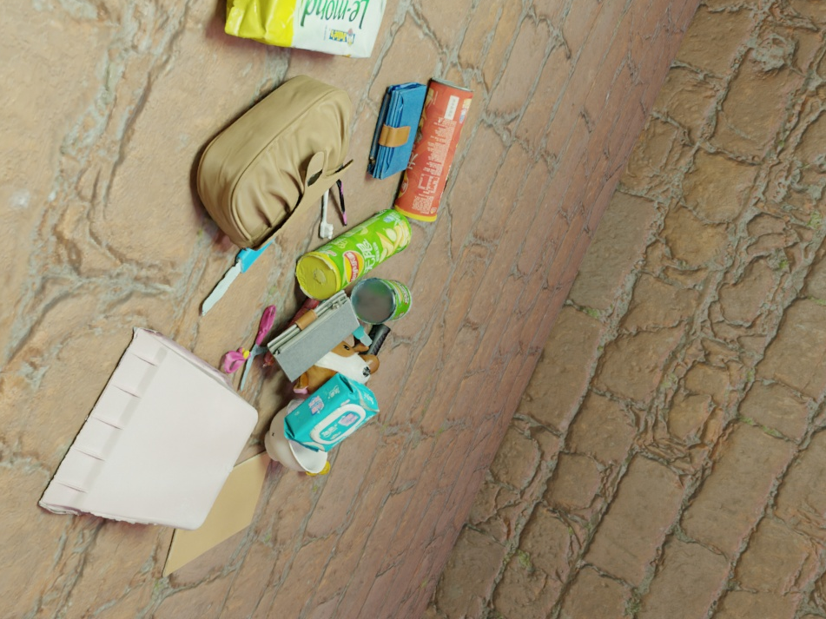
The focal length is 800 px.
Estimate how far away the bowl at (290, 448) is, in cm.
123.3
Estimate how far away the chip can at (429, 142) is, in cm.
125.6
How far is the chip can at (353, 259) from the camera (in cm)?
117.2
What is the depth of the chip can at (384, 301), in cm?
125.4
